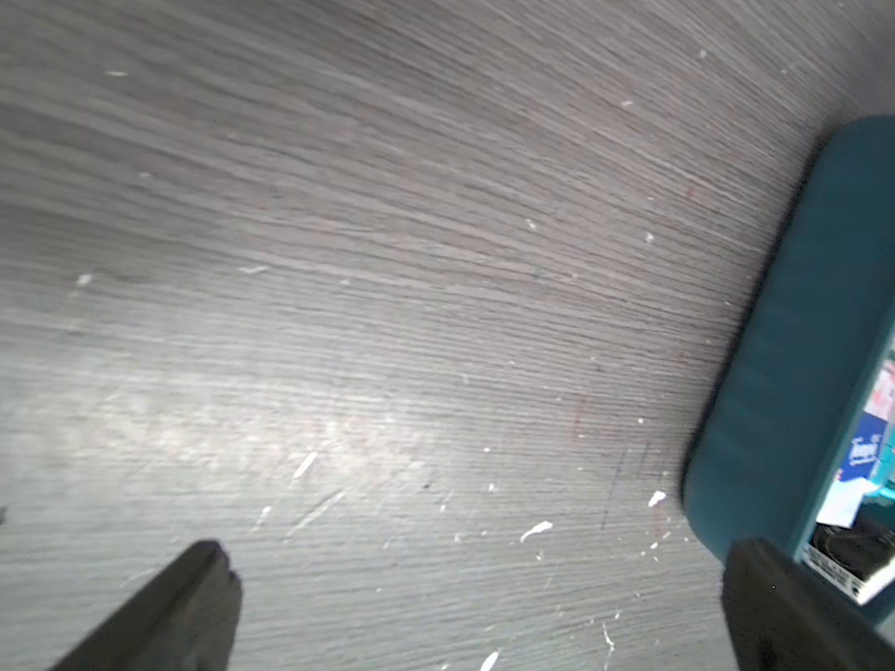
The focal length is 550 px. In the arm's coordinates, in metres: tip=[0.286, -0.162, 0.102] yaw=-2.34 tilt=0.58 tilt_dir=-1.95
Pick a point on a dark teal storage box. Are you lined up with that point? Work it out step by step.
Dark teal storage box: pixel (888, 174)
Spot straight below the gripper: (320, 373)
Gap right in the picture ~ 0.229 m
Gap up in the picture ~ 0.046 m
Picture right, in the arm's axes = (cos(yaw), sin(yaw)) = (cos(-2.34), sin(-2.34)) = (-0.696, -0.718)
Picture up, in the arm's axes = (-sin(yaw), cos(yaw)) = (0.718, -0.696)
Move = gap right * picture right + gap up * picture up = 0.229 * (-0.696, -0.718) + 0.046 * (0.718, -0.696) = (-0.126, -0.196) m
Goal = tip + move = (0.286, -0.162) + (-0.126, -0.196) = (0.160, -0.358) m
Length of the move = sqrt((-0.126)**2 + (-0.196)**2) = 0.233 m
Lined up (within 0.02 m)? 0.233 >= 0.02, so no
